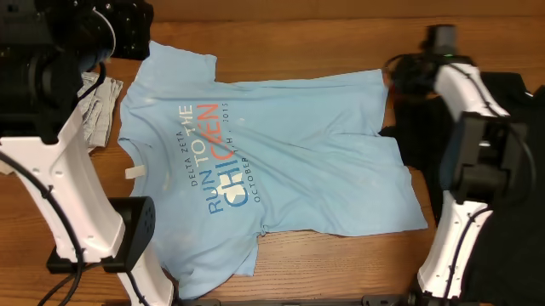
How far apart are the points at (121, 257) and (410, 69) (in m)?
0.733
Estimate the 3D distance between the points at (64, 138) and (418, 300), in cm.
62.9
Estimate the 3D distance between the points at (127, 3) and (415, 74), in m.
0.651
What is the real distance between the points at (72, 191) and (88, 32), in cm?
15.9
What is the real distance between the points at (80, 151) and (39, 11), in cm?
12.8
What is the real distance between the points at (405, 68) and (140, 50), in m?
0.656
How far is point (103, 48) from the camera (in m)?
0.409
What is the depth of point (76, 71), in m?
0.344
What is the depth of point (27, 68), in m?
0.290
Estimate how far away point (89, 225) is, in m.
0.399
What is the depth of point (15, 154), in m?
0.330
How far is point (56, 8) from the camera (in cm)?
34.2
